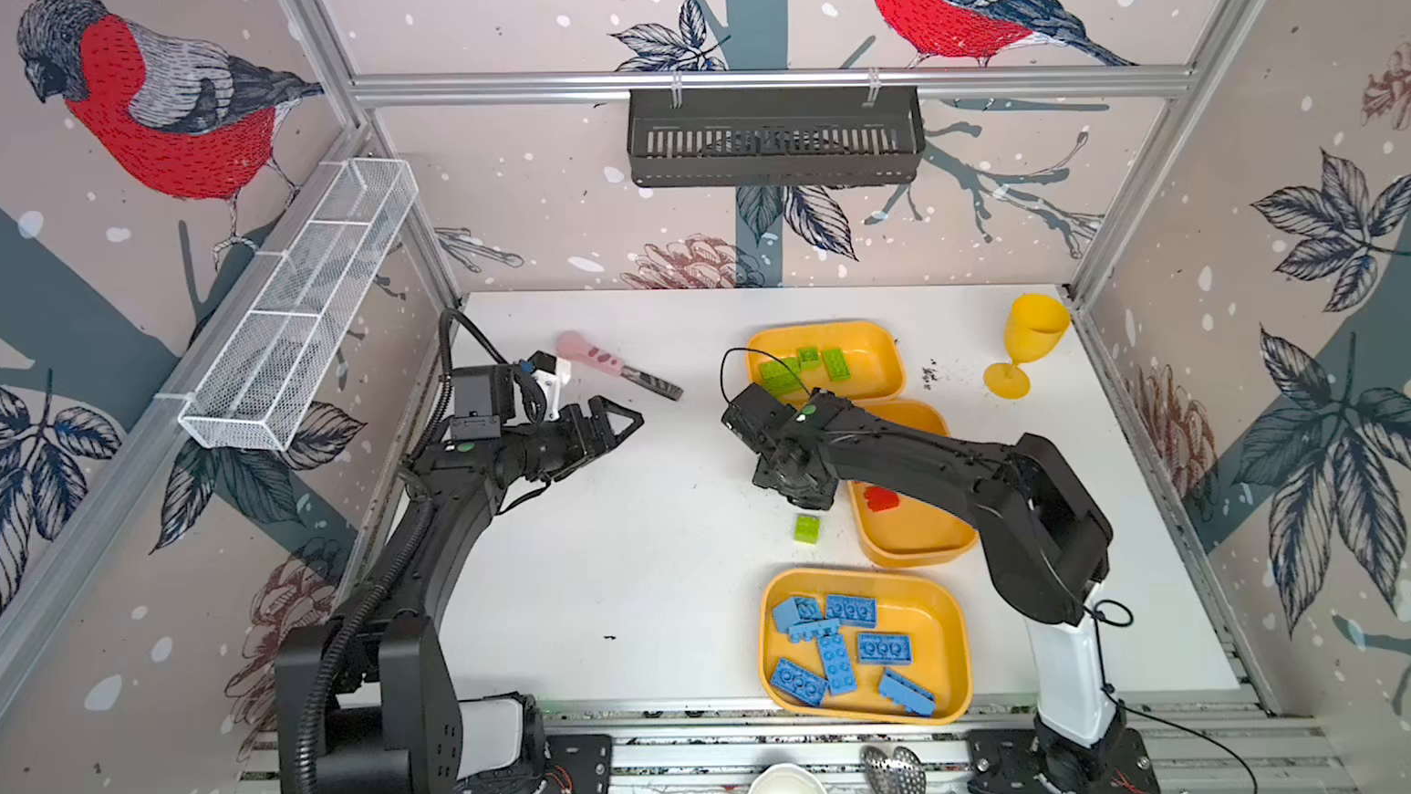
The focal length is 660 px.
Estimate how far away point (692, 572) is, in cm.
90.5
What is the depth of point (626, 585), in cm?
89.3
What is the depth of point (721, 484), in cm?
99.0
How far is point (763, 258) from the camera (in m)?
1.248
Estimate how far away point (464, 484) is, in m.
0.580
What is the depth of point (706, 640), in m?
0.844
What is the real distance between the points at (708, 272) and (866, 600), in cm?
66.7
